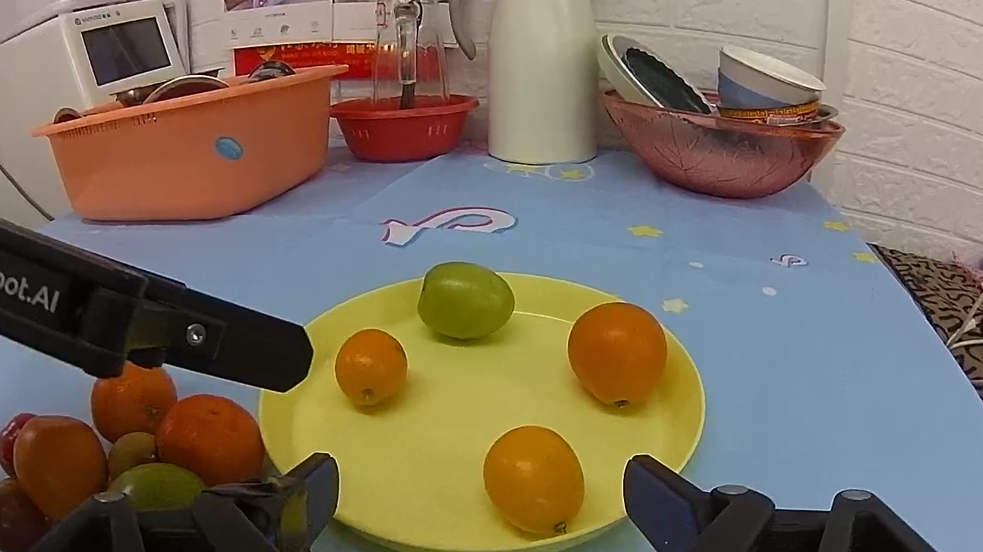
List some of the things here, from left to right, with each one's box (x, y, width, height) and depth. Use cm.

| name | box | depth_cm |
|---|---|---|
| orange fruit | [14, 416, 94, 106] | 15.6 |
| orange plastic basin | [33, 66, 314, 155] | 43.5 |
| orange fruit | [90, 362, 88, 81] | 19.8 |
| green fruit | [108, 431, 48, 51] | 18.1 |
| green fruit | [112, 463, 93, 48] | 14.8 |
| orange fruit | [156, 394, 110, 93] | 18.0 |
| red plastic basket | [330, 96, 148, 66] | 59.7 |
| orange fruit | [335, 329, 73, 77] | 22.3 |
| green fruit | [418, 262, 97, 78] | 26.6 |
| orange fruit | [483, 425, 101, 111] | 17.0 |
| orange fruit | [568, 303, 99, 104] | 21.9 |
| pink plastic bowl | [604, 91, 241, 108] | 45.8 |
| white bowl | [719, 46, 106, 63] | 45.9 |

